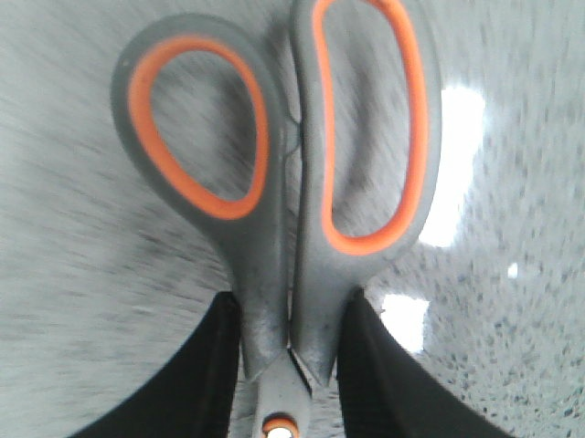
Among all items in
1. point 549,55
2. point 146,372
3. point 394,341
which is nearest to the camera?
point 394,341

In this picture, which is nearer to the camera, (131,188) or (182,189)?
(182,189)

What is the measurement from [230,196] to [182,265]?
0.103 ft

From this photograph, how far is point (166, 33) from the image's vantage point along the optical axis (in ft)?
0.337

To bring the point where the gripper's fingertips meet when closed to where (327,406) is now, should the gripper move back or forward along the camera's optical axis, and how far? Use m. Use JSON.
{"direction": "forward", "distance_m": 0.044}

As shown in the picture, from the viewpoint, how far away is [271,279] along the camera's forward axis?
101mm

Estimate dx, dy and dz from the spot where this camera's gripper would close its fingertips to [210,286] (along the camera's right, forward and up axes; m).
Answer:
(-0.030, 0.048, 0.002)

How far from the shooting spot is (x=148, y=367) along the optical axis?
17.0cm

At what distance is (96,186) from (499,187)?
14.0 centimetres

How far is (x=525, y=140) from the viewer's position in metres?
0.151

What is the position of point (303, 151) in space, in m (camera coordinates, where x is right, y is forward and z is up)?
(0.002, 0.105, 0.012)

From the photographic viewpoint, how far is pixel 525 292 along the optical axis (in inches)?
6.21

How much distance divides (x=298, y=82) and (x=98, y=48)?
8.8 centimetres

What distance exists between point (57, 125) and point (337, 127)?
0.098 meters

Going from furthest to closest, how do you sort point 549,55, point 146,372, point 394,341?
point 146,372
point 549,55
point 394,341

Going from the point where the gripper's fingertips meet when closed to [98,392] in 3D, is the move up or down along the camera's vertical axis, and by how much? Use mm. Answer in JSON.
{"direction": "down", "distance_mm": 40}

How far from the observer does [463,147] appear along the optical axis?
152 mm

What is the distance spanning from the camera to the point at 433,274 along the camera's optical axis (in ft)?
0.520

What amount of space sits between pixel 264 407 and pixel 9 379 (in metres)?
0.119

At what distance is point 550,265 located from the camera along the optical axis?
0.512ft

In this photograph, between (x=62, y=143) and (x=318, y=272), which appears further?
(x=62, y=143)

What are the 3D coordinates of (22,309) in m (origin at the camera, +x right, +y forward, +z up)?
(-0.101, 0.170, -0.041)

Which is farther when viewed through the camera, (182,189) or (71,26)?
(71,26)

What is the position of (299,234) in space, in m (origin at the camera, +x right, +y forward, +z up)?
(0.001, 0.103, -0.008)

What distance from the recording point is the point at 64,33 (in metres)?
0.155

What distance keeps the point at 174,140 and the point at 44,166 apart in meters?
0.048

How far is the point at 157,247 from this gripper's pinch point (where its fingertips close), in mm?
70
